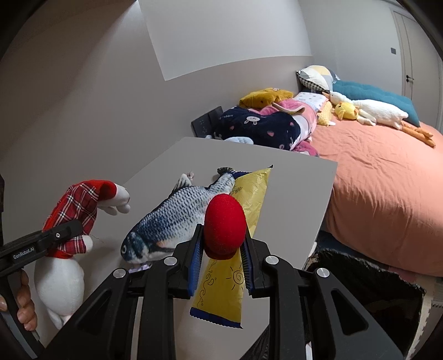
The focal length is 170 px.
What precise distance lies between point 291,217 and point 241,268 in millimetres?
159

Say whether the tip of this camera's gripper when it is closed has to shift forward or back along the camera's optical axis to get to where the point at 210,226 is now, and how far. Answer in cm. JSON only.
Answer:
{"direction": "back", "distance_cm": 3.3}

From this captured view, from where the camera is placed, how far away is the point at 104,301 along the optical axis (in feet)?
0.152

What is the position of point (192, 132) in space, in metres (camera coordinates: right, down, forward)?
(-0.111, -0.199, 0.610)

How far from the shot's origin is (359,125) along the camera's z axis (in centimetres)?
87.9

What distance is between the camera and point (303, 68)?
4.734 ft

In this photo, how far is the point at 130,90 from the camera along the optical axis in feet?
1.253

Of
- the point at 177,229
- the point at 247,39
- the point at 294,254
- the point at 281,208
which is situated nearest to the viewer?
the point at 294,254

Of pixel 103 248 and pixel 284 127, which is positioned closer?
pixel 103 248

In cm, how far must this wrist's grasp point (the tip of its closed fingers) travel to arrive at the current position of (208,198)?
13.5

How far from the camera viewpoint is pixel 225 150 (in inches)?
17.19

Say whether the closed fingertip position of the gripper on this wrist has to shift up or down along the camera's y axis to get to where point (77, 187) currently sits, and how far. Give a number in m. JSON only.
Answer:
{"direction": "up", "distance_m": 0.035}

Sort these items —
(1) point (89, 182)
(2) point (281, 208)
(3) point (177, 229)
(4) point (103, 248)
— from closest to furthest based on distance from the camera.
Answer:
(1) point (89, 182)
(3) point (177, 229)
(2) point (281, 208)
(4) point (103, 248)

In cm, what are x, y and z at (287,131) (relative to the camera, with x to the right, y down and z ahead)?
(21.0, -17.2, 49.3)

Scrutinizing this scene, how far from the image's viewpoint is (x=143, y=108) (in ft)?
1.435

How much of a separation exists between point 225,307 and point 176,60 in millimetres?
641

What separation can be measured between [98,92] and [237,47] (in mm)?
674

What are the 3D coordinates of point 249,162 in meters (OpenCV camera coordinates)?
(0.060, -0.050, 0.372)

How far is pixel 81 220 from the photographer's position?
0.481 feet

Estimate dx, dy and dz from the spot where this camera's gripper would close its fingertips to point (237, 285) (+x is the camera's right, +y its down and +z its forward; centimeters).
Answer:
(1.0, 3.6, -2.2)

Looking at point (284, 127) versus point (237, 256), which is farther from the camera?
point (284, 127)

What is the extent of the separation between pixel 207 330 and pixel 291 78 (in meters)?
1.646

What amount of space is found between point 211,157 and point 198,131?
9.40 inches

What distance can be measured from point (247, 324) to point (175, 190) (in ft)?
0.735

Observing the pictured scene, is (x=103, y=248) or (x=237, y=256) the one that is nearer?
(x=237, y=256)

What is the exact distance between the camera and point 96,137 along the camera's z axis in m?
0.355

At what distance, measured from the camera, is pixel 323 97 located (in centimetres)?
116.7
